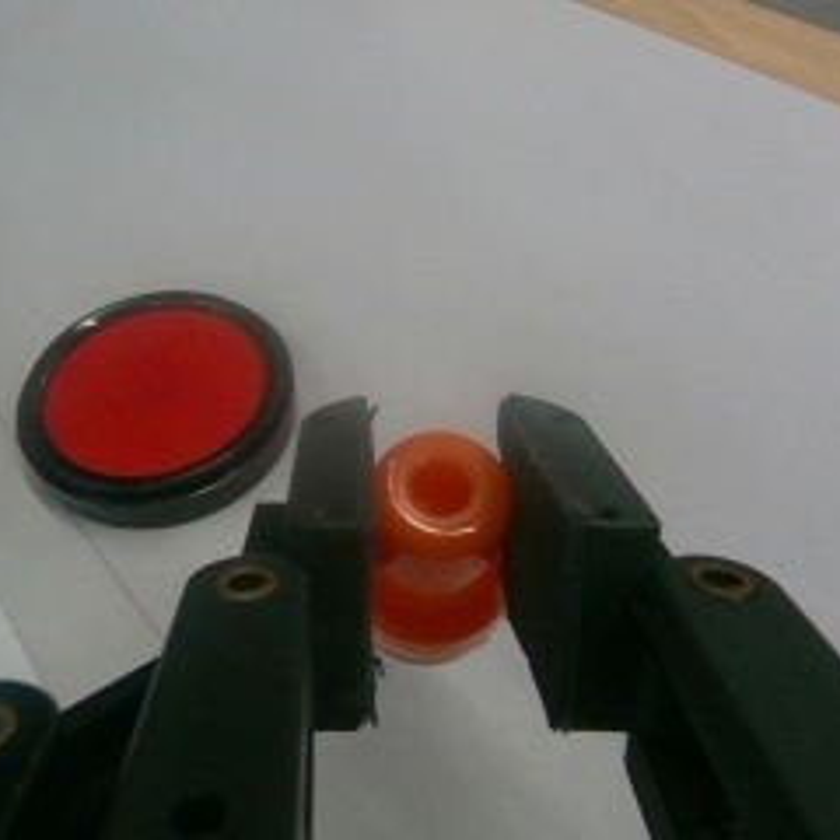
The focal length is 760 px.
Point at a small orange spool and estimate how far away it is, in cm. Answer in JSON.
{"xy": [435, 544], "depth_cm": 9.3}
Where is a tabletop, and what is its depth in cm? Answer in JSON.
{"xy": [750, 246], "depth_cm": 23.4}
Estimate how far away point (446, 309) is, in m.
0.222
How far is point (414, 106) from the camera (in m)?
0.291
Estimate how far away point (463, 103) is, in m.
0.291
